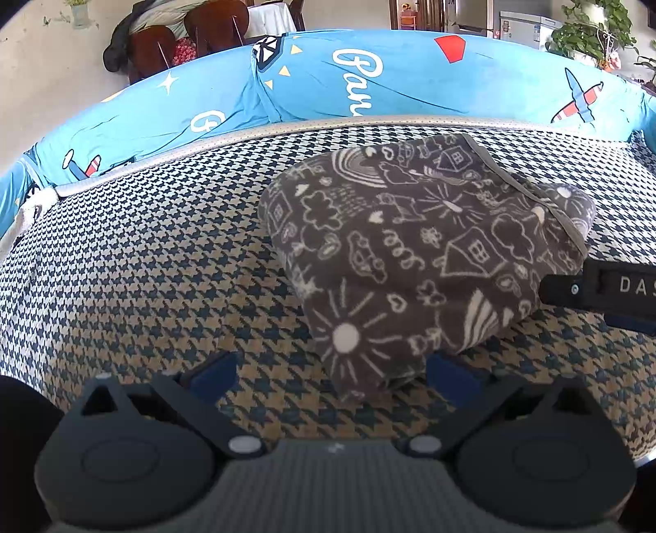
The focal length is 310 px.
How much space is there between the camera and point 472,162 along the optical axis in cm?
26.1

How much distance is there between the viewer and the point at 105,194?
1.507ft

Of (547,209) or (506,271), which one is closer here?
(506,271)

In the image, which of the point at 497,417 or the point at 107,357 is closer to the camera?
the point at 497,417

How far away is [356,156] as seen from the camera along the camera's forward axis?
26.1 cm

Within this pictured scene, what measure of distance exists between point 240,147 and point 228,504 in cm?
52.3

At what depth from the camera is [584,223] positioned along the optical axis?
0.748 feet

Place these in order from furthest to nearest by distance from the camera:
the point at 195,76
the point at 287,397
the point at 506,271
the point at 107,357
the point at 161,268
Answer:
the point at 195,76 → the point at 161,268 → the point at 107,357 → the point at 287,397 → the point at 506,271

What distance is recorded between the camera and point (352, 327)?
0.17m

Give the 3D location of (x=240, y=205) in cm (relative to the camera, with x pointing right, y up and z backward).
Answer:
(-11.8, 9.7, -36.0)

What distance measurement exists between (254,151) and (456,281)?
398 millimetres

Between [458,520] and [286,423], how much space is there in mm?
171

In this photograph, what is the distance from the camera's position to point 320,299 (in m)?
0.19

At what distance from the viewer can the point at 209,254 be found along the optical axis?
0.31m

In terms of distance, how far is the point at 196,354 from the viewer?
0.23 m

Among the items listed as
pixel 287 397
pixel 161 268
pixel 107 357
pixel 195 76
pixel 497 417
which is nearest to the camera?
pixel 497 417

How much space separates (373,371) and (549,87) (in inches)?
25.58

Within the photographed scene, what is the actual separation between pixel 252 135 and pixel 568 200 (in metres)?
0.49

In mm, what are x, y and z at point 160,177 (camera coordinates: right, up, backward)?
(-305, 185, -449)

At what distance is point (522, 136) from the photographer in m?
0.42

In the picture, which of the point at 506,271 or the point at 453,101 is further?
the point at 453,101

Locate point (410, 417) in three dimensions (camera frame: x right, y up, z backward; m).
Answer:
(0.050, -0.089, -0.184)

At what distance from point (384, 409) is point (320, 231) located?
5.05 inches
